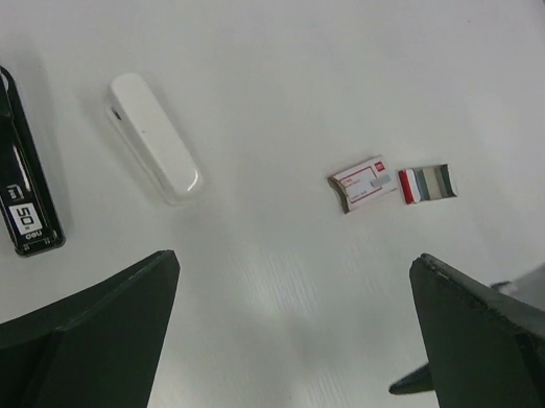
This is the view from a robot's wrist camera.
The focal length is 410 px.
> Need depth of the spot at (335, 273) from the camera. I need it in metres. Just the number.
0.383
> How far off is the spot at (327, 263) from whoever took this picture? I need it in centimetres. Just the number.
38.2
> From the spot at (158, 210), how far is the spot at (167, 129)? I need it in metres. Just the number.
0.069
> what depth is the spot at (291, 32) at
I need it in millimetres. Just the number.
437
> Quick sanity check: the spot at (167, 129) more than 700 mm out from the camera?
No.
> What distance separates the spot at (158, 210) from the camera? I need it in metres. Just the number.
0.340
